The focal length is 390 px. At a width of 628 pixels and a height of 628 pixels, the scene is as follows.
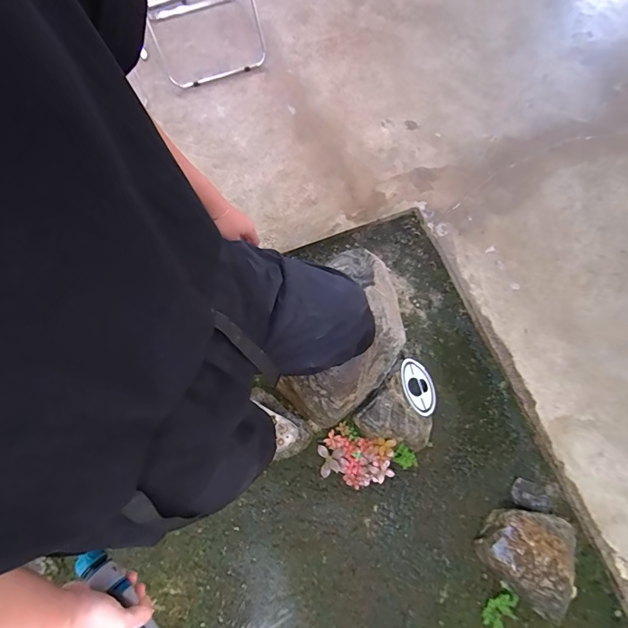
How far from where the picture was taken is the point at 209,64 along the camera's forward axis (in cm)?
160.7

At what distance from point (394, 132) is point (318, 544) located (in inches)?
57.41

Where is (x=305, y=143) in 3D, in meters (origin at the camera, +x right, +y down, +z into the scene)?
(-0.031, -0.654, 1.493)

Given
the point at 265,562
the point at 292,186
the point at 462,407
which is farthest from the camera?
the point at 292,186

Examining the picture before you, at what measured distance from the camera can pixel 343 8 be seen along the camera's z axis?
1.684 metres

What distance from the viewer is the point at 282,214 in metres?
1.438

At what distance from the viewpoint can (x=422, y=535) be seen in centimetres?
109.6

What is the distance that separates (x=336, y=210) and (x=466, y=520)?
42.33 inches

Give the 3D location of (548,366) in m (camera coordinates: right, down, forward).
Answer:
(0.741, 0.166, 1.233)

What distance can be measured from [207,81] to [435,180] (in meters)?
1.000

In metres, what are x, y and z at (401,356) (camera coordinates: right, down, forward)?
(0.288, 0.140, 1.280)

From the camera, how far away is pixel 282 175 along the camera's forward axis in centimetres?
145.7

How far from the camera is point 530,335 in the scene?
1.270m

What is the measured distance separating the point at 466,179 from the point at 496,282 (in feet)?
1.360

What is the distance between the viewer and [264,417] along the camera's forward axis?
106.8 cm

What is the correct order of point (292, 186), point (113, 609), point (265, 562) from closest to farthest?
point (113, 609), point (265, 562), point (292, 186)

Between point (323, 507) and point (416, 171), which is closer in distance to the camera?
point (323, 507)

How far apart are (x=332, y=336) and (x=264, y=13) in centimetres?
174.4

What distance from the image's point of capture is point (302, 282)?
0.570m

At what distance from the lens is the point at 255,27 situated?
5.251 feet

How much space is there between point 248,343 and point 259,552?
0.900 meters

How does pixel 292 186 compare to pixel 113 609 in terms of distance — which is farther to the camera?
pixel 292 186

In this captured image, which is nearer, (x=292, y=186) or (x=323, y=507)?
(x=323, y=507)
